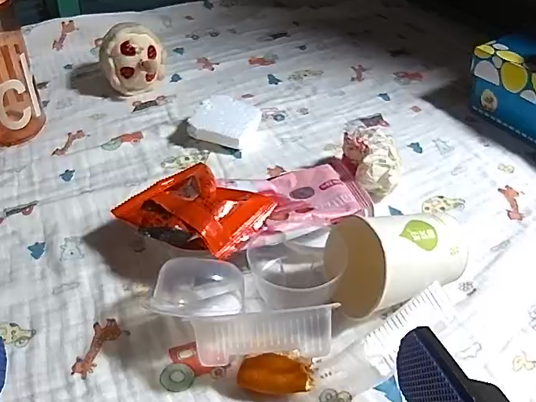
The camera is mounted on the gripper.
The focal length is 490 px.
Q: Measuring horizontal pixel position from the image's left edge, is the paper cup farther from that edge than the white sponge?
A: Yes.
Q: Rebuilding this photo as paper cutout layers, should the paper cup be placed behind the white sponge?
A: No.
Q: If a photographer sorted just the paper cup and the white sponge into near and far layers, would the white sponge go in the background or the foreground?
A: The background.
Q: Rotate the picture so its left edge becomes the top. Is the white sponge now below or above the paper cup?
A: Above.
Q: Which of the white sponge or the paper cup sits with a smaller gap to the image's lower border?
A: The paper cup.
